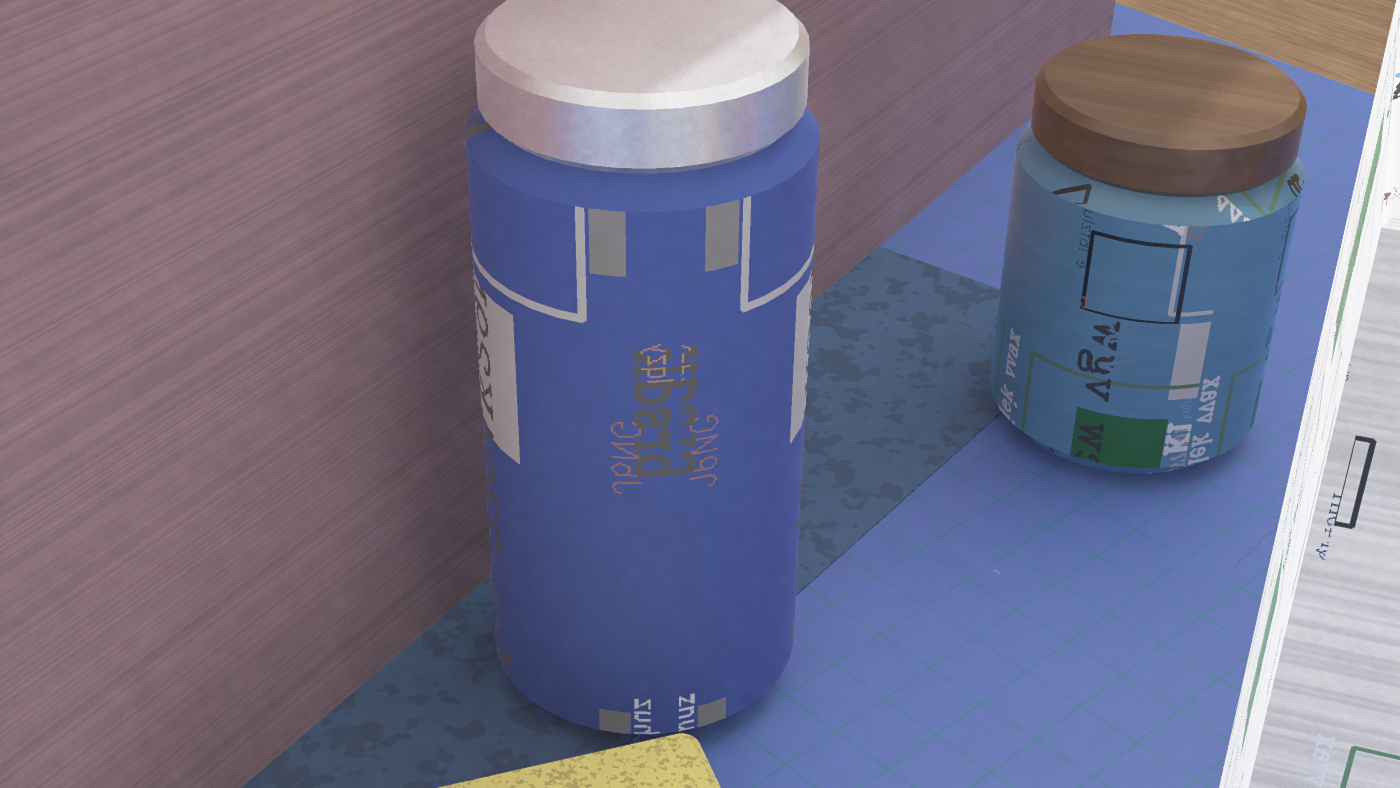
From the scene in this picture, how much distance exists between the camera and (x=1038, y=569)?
0.452m

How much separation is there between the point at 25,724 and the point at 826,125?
0.916 ft

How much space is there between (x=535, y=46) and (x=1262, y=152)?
0.611 feet

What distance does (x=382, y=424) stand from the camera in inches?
15.42

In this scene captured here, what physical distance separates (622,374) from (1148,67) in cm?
18.6

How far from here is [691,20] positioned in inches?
13.67

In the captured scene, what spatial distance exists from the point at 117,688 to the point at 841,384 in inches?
9.05

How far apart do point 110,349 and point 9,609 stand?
0.046 meters

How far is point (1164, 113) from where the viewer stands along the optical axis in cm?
44.2

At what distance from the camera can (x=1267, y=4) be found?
2663 millimetres

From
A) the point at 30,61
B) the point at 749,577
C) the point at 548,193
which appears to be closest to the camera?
the point at 30,61

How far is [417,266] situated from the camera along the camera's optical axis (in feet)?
1.263

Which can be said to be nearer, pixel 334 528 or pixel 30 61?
pixel 30 61

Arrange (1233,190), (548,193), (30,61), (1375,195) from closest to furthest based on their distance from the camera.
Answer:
(1375,195) < (30,61) < (548,193) < (1233,190)

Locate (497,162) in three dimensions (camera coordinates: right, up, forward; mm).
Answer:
(-36, 41, 339)

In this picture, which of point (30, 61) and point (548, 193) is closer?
point (30, 61)

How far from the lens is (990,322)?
0.545 meters

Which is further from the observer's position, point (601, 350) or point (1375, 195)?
point (601, 350)

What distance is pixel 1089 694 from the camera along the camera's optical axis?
0.416m

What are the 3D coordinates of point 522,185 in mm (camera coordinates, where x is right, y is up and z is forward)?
(-31, 36, 334)

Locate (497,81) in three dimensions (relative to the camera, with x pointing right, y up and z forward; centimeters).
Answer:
(-3.5, 5.4, 33.1)

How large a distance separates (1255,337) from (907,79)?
5.69 inches

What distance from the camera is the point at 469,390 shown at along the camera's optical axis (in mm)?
415
